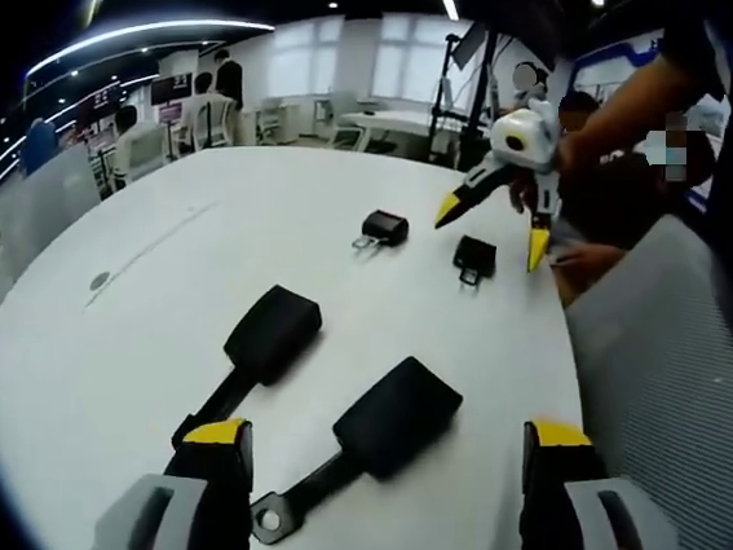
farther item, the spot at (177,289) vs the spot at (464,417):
the spot at (177,289)
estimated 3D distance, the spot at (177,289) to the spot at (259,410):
18.0 centimeters
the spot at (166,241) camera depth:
32.7 centimeters
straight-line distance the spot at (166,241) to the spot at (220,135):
263.8 centimeters
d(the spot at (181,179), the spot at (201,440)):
71.3 centimeters
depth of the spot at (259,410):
16.4 centimeters
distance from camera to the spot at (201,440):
7.2 centimeters
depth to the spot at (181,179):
55.8 centimeters
